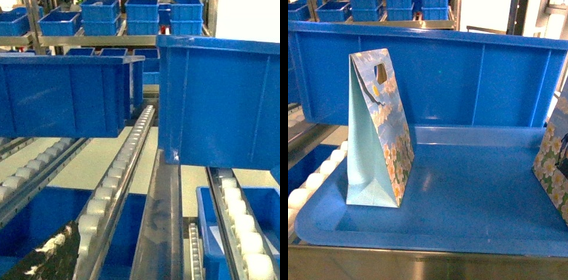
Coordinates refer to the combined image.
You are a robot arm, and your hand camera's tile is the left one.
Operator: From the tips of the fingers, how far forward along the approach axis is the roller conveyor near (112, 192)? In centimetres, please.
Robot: 25.2 centimetres
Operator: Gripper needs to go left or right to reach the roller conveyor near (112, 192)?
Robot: Left
